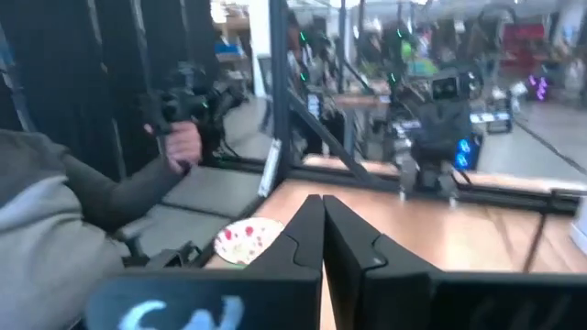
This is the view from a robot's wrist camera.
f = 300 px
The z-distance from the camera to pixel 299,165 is 994 millimeters.
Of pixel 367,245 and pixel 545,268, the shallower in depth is pixel 367,245.
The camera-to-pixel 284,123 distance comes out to 910 millimeters.
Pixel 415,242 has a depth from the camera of 646 millimeters.
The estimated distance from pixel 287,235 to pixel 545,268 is 691 millimeters.
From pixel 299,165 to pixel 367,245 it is 924 millimeters.
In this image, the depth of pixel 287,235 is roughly 75 millimeters.
